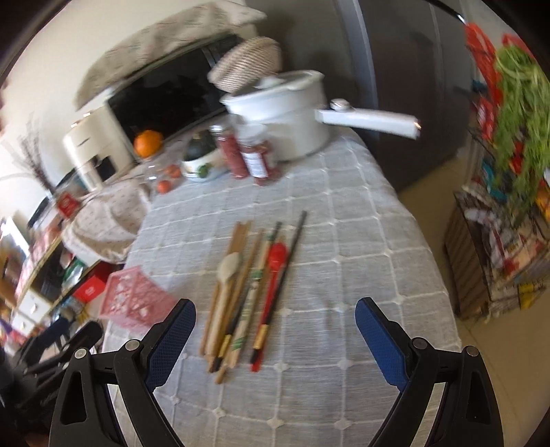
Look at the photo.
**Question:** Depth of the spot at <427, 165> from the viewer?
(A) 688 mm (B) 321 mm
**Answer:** A

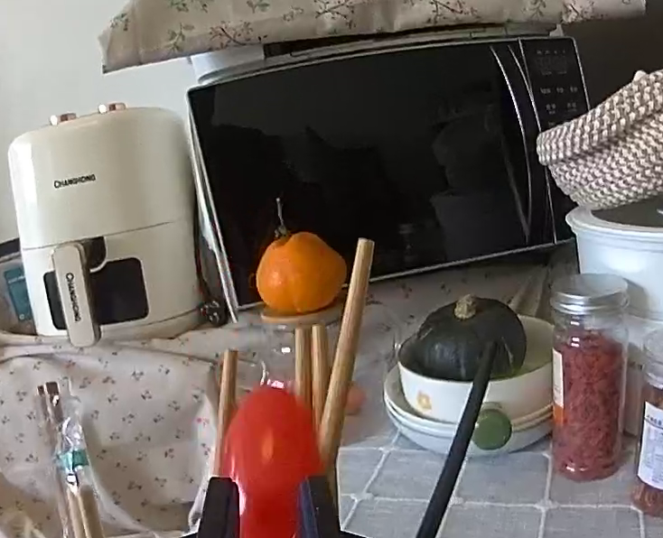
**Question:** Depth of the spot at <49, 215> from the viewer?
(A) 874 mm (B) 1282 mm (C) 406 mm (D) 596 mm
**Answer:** D

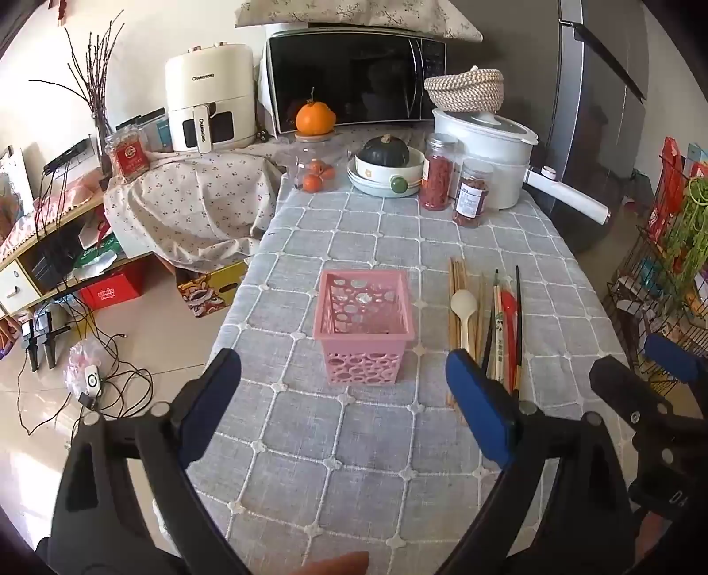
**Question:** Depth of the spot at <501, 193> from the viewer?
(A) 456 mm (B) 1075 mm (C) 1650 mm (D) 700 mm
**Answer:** A

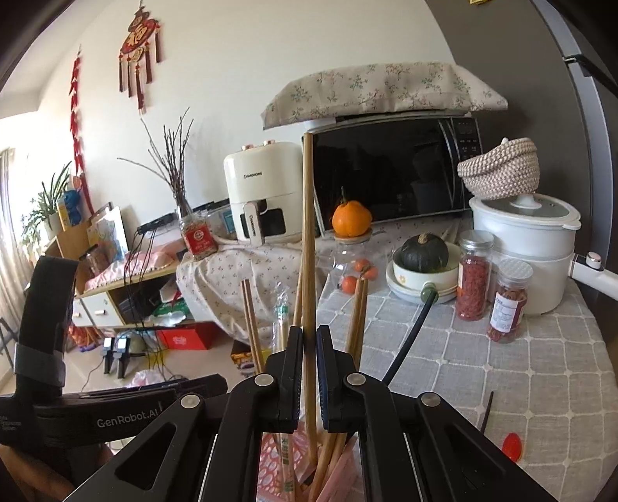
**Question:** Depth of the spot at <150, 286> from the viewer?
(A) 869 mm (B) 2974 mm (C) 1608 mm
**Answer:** A

